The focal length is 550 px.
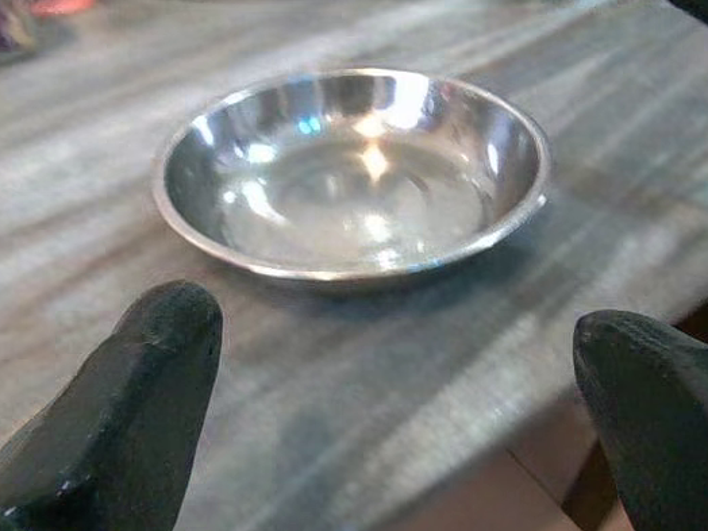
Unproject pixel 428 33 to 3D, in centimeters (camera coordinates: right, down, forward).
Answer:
(5.1, -15.5, 37.5)

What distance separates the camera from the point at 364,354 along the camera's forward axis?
16.8 centimetres

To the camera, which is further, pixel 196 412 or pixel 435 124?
pixel 435 124

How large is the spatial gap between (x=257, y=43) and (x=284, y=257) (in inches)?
8.85

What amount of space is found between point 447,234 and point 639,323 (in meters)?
0.125

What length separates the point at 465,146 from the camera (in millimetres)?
253

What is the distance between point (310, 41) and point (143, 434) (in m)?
0.349

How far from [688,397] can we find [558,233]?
144 millimetres

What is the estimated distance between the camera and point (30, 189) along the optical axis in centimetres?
24.9

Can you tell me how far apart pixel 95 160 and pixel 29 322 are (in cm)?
10.6

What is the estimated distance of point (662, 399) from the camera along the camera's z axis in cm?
7.5

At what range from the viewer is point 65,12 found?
1.425 ft

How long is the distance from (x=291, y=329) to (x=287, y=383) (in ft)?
0.069

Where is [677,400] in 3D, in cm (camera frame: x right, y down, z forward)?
(4.4, 1.8, 7.2)

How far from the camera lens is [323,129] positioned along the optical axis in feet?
0.882

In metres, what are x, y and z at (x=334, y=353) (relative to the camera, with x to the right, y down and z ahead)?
(-0.006, 0.027, 0.169)

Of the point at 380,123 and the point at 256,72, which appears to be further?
the point at 256,72

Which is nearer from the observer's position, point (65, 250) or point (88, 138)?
point (65, 250)

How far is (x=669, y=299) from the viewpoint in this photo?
0.589ft

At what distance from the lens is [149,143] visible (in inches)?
10.69

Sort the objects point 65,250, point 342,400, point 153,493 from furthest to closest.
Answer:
point 65,250 > point 342,400 > point 153,493

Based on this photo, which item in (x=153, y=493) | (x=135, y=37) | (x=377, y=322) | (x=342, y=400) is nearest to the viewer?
(x=153, y=493)

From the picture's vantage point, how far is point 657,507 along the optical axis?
0.251ft
